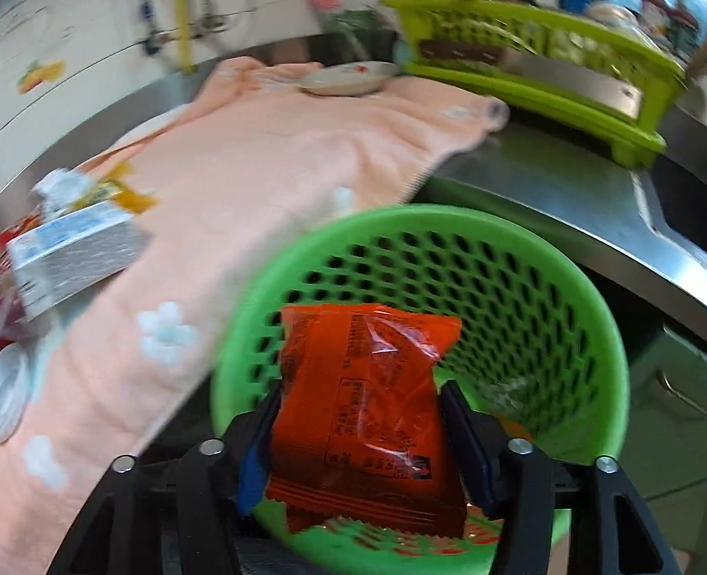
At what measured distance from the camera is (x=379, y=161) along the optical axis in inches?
10.67

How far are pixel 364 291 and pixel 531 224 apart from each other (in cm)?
16.4

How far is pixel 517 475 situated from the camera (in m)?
0.06

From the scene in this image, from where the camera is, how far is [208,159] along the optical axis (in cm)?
32.3

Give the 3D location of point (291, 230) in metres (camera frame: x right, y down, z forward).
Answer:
(-0.047, -0.044, 0.236)

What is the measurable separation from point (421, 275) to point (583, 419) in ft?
0.63

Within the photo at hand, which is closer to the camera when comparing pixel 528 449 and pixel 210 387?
pixel 528 449

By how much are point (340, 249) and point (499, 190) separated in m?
0.14

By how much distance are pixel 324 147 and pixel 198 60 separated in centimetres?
52.2

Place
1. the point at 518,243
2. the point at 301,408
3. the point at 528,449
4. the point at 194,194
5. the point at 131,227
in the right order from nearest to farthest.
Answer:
the point at 528,449, the point at 301,408, the point at 131,227, the point at 518,243, the point at 194,194

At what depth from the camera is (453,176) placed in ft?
0.84

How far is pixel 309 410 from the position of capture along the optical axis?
89 millimetres

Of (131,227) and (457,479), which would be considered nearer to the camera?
(457,479)

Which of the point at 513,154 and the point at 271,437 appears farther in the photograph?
the point at 513,154

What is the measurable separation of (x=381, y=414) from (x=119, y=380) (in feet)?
0.54

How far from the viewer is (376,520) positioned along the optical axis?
2.91 inches

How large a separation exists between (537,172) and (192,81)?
65.9cm

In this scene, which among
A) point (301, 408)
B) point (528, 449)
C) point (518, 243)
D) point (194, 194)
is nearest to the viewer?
point (528, 449)

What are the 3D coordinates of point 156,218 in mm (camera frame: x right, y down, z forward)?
(-182, -66, 249)

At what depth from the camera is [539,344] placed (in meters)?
0.24

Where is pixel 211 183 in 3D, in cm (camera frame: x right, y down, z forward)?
(-13.8, -10.2, 27.5)

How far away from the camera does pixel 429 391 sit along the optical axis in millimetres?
101

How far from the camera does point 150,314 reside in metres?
0.17
